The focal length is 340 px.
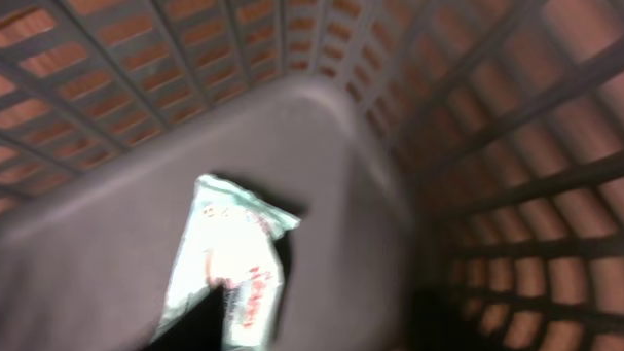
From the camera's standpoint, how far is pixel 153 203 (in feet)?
0.87

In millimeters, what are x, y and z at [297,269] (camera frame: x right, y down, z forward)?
(-11, 73, 259)

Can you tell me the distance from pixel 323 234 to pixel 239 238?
0.07 m

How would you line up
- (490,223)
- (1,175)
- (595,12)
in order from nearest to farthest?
(595,12)
(490,223)
(1,175)

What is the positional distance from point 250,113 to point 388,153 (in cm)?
12.0

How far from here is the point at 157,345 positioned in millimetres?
63

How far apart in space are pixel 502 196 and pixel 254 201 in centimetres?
16.9

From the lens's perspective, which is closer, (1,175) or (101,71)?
(101,71)

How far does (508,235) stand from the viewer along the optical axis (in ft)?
0.61

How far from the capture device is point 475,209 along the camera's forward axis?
21.3cm

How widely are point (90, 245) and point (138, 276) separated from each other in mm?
44

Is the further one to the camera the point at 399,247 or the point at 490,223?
the point at 399,247

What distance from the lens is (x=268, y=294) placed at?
0.742 feet

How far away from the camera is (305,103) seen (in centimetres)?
29.0

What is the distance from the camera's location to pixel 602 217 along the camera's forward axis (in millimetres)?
137

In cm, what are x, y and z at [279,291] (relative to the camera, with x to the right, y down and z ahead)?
(-2.5, 8.8, 25.3)

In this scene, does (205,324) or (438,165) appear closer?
(205,324)

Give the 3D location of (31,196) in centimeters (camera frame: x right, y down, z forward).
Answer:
(-21.3, 1.6, 25.5)

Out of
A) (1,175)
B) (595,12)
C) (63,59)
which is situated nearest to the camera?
(595,12)

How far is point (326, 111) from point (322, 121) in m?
0.01

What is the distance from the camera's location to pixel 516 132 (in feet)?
0.52

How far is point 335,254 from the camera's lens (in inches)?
10.22

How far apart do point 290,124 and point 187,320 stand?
224 millimetres
